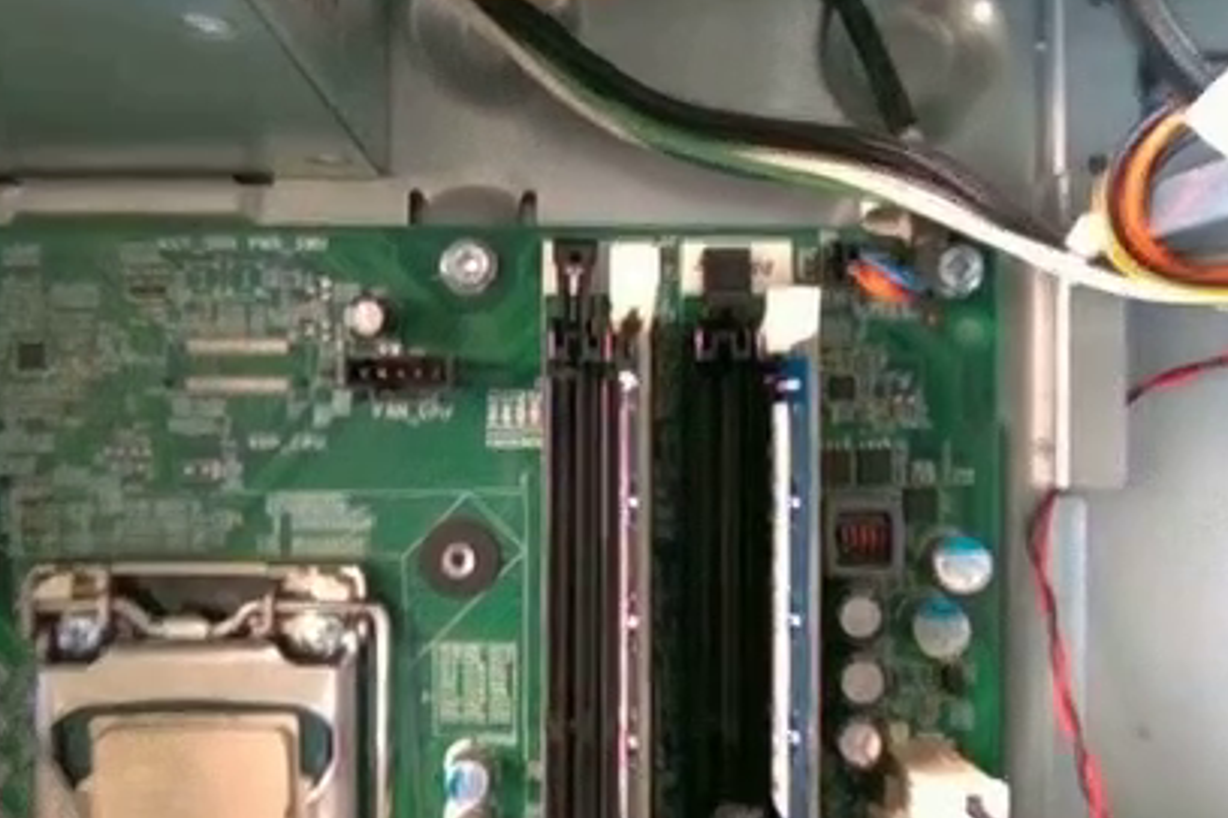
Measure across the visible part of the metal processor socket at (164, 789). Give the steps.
Physical size ≈ 4.7 cm
Endpoints: (34, 789), (357, 789)
Size in the image = 357 - 34 = 323 px
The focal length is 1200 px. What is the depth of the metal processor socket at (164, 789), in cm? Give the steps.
Distance = focal length * physical size / size in the image = 1200 * 4.7 / 323 = 17.5 cm
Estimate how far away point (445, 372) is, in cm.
17.3
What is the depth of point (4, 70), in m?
0.127
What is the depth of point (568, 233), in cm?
18.0
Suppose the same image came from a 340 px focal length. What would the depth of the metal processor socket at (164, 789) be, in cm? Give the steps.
Distance = focal length * physical size / size in the image = 340 * 4.7 / 323 = 4.9 cm
